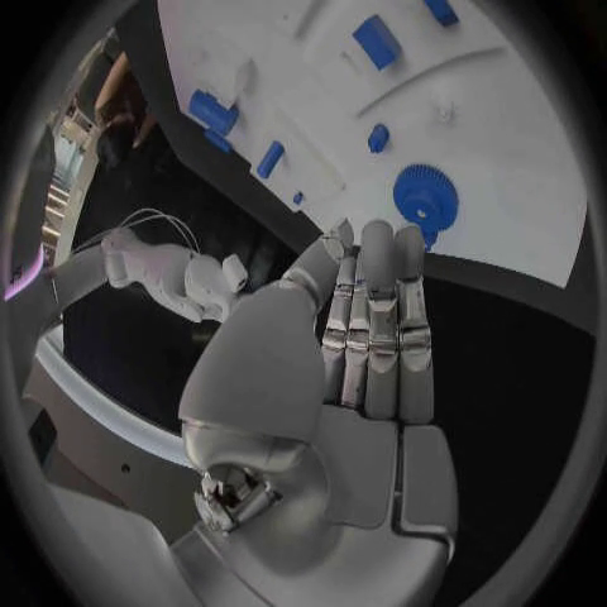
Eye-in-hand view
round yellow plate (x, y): not in this picture
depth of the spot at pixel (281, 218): 45.2 centimetres
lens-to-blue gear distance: 11.1 centimetres
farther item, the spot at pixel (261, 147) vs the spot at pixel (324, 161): the spot at pixel (261, 147)
